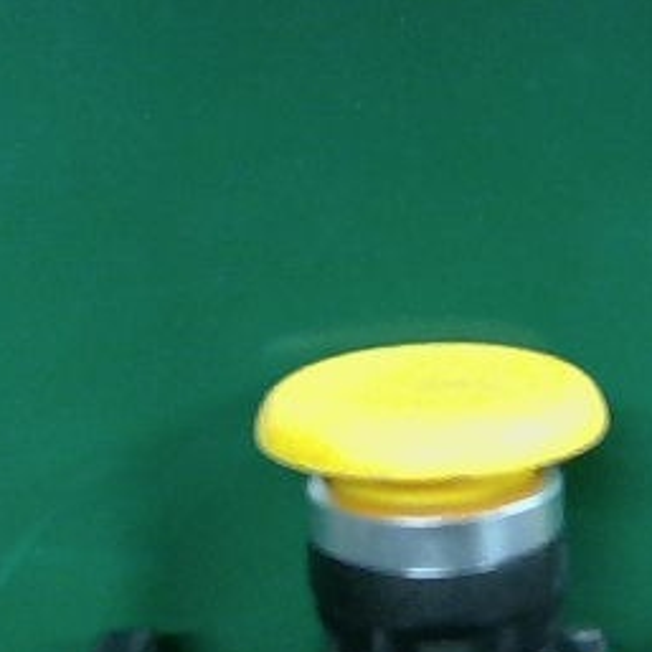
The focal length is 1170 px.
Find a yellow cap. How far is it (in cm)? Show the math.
Position in the image: (422, 430)
Opposite edges: (257, 428), (605, 428)
Span in pixels = 605 - 257 = 348 px
Real span ≈ 3.9 cm
Depth = focal length × real span / span in pixels = 1170 × 3.9 / 348 = 13.1 cm
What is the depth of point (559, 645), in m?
0.137
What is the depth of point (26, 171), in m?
0.139
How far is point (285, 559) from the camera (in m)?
0.144
